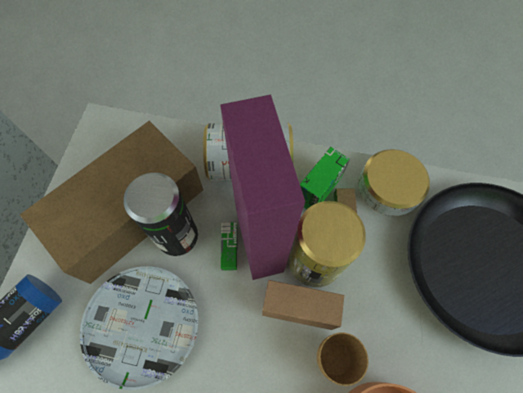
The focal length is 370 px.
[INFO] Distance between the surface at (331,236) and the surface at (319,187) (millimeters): 107 mm
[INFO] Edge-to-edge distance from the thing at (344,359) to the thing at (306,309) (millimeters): 6 mm
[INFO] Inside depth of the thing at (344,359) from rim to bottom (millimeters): 49 mm
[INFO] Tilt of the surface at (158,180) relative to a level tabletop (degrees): 1 degree
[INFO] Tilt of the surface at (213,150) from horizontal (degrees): 27 degrees
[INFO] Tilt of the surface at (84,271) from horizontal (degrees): 90 degrees
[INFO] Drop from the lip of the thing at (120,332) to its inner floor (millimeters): 8 mm
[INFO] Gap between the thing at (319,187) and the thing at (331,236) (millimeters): 30 mm
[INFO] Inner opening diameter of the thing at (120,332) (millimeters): 129 mm
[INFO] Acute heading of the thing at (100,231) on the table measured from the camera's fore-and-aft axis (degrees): 45 degrees
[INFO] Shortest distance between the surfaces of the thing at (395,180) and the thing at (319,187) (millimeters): 22 mm
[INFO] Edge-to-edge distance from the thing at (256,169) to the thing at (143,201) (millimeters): 54 mm
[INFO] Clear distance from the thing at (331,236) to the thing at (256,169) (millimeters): 8 mm
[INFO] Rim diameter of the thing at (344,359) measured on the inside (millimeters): 47 mm
